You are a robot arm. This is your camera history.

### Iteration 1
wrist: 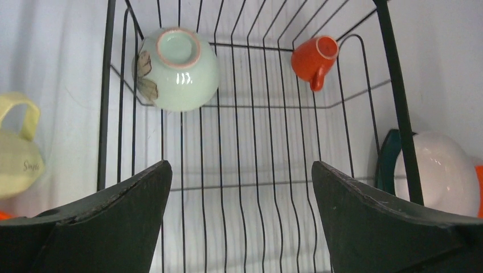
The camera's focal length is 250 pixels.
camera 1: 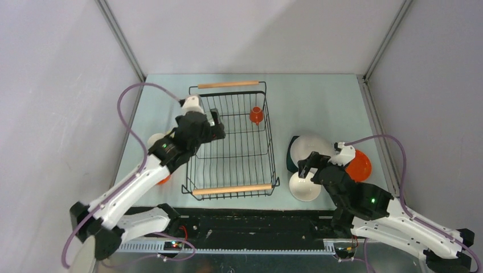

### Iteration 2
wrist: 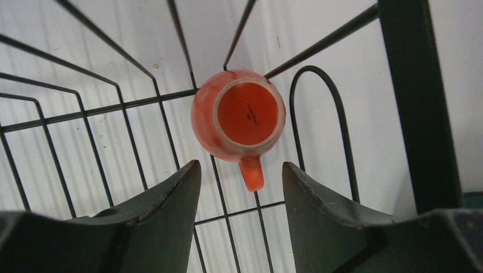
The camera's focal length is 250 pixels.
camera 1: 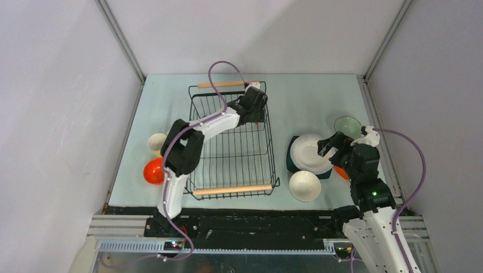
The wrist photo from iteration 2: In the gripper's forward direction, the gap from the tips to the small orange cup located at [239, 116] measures 0.8 centimetres.
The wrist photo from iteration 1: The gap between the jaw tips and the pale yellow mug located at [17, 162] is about 23.5 centimetres.
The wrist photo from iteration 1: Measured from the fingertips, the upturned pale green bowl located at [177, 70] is 18.2 centimetres away.
